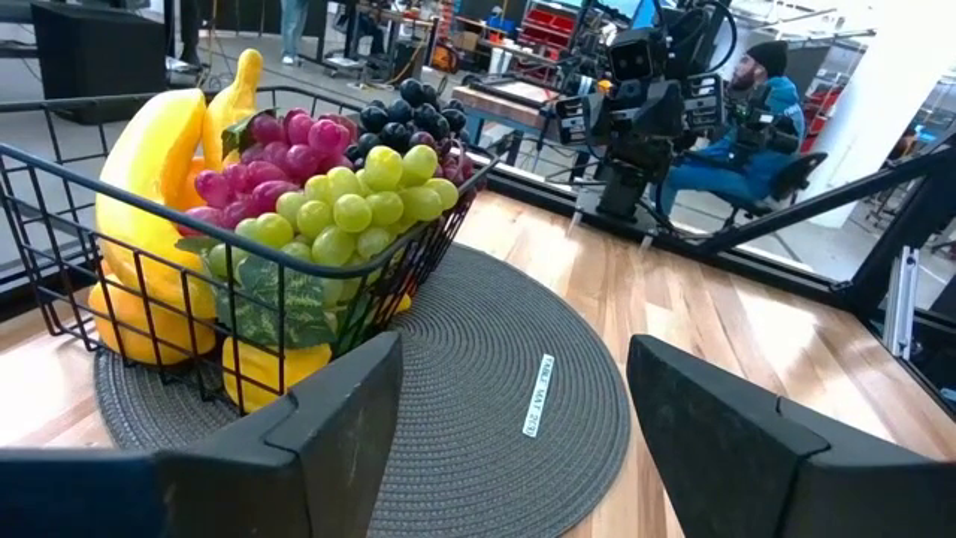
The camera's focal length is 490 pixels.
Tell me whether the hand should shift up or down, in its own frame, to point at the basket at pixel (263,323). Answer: Down.
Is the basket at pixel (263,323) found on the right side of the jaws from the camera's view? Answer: No.
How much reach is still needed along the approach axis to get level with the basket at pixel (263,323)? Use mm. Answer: 112 mm.
